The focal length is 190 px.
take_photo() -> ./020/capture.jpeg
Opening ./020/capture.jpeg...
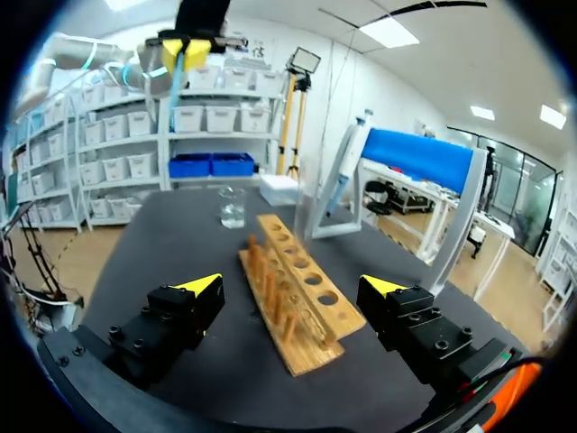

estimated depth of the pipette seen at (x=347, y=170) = 0.35 meters.
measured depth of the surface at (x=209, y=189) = 0.68 meters.
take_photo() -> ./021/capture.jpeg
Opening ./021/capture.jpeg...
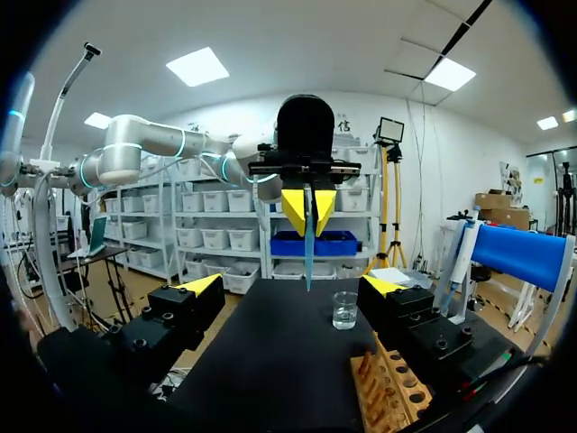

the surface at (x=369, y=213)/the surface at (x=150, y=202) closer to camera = The surface at (x=369, y=213).
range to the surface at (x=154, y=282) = 2.00 meters.
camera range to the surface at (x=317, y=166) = 0.21 meters.
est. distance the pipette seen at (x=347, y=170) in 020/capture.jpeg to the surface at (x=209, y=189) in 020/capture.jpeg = 0.54 meters.
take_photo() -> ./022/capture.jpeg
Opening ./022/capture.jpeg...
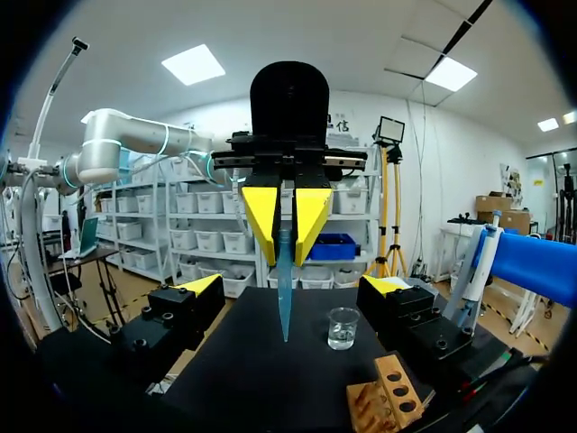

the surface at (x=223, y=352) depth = 0.31 meters.
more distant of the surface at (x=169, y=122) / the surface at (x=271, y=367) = The surface at (x=169, y=122).
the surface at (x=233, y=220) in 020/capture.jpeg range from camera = 0.44 meters.
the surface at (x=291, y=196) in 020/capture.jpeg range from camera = 0.62 meters.
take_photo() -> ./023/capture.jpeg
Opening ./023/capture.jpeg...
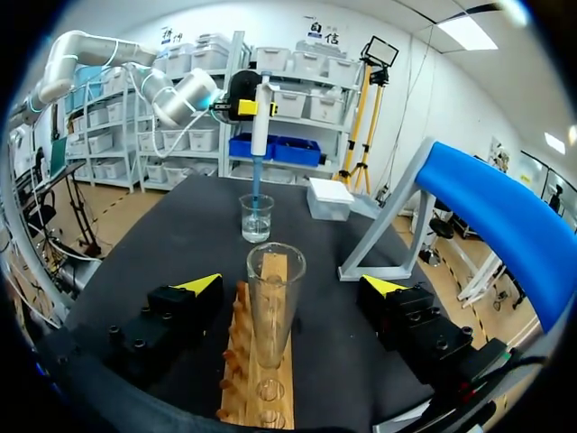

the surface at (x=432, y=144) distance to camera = 0.20 meters.
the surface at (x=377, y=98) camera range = 1.53 meters.
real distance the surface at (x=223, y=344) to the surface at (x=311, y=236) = 0.29 meters.
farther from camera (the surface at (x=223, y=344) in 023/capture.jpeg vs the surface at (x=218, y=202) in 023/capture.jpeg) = The surface at (x=218, y=202) in 023/capture.jpeg.
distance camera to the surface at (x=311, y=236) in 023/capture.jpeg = 0.42 meters.
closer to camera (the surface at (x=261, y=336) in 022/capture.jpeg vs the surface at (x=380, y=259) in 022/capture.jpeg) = The surface at (x=261, y=336) in 022/capture.jpeg.
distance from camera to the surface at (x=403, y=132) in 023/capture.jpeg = 2.07 meters.
